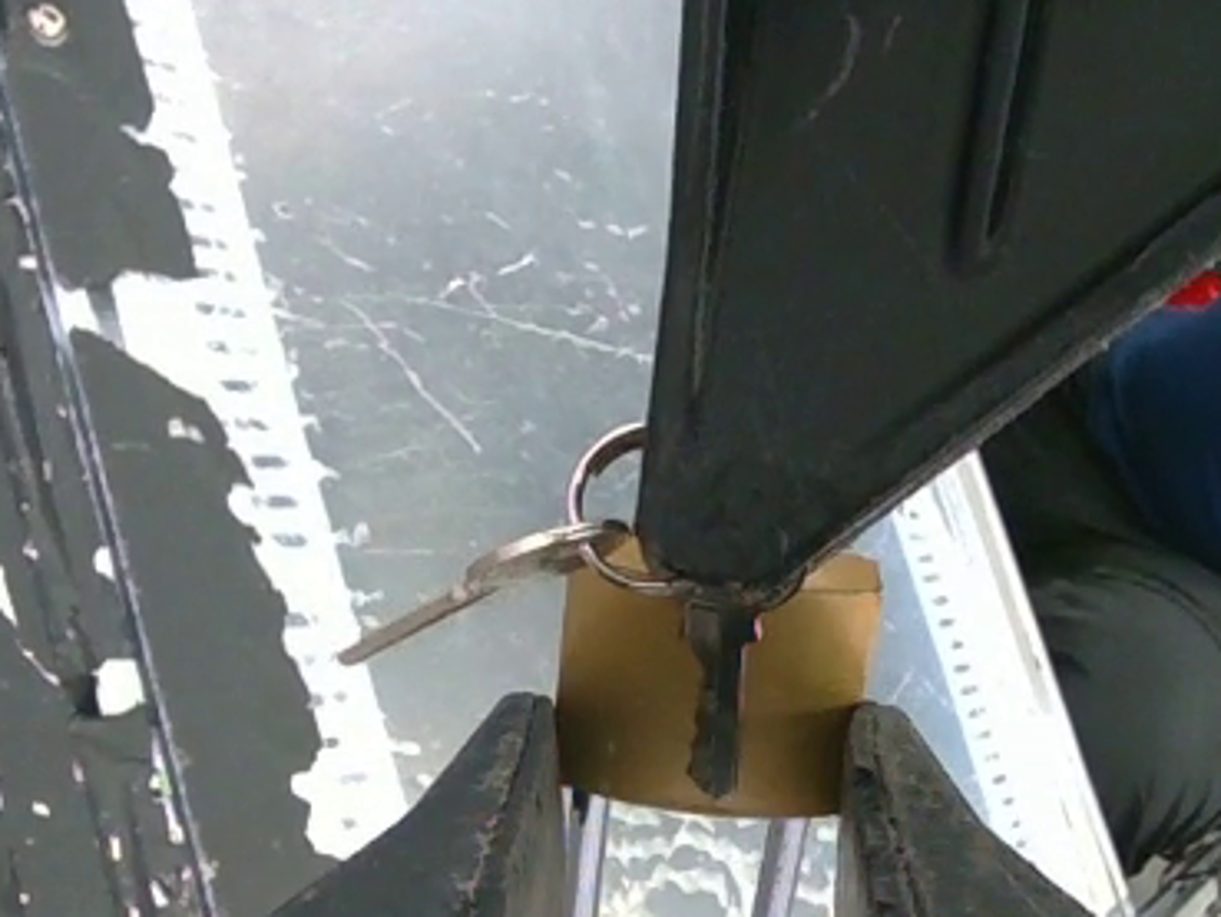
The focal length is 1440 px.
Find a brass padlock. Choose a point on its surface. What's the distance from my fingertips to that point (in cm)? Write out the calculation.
Where the fingertips would meet: pixel (683, 743), depth ≈ 14.9 cm
Brass padlock: pixel (623, 693), depth ≈ 13.4 cm
Forward = object depth - fingertip depth = 13.4 - 14.9 = -1.5 cm
Right of the fingertips ≈ -0.5 cm
Down from the fingertips ≈ -0.6 cm
Distance = sqrt(forward^2 + right^2 + down^2) = sqrt((-1.5)^2 + (-0.5)^2 + (-0.6)^2) = 1.7 cm
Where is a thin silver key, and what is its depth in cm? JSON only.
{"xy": [557, 547], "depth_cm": 14.0}
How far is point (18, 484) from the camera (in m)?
0.33
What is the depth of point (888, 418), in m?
0.11
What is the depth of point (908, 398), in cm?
11.3
